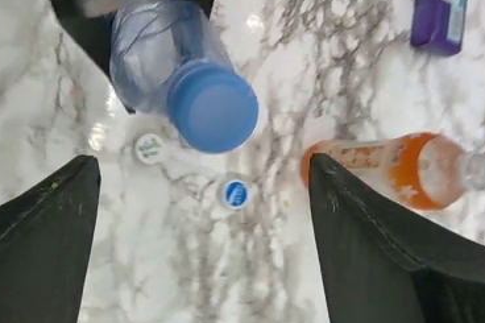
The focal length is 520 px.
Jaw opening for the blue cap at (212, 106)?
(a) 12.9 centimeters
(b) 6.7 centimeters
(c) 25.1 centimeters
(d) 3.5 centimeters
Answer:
d
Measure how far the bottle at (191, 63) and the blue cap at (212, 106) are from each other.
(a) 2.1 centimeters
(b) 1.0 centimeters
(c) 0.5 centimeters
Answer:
a
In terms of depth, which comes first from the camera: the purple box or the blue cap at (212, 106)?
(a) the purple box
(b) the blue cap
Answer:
b
